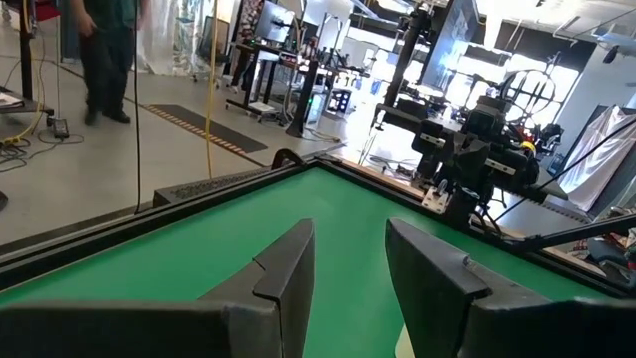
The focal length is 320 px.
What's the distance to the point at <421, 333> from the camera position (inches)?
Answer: 3.1 inches
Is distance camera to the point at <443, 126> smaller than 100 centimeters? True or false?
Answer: True
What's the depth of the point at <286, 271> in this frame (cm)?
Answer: 6.9 centimeters
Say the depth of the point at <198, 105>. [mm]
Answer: 4468 millimeters
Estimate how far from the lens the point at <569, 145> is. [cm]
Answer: 464.0 centimeters
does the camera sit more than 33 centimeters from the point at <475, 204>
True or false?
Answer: True
